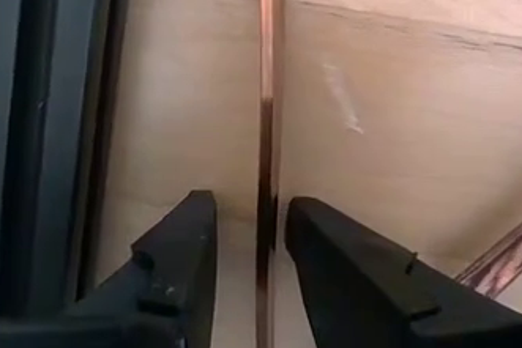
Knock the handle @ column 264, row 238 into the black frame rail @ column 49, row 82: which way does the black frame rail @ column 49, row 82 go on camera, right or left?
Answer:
left
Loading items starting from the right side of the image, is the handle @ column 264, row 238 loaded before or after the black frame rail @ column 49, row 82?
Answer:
before
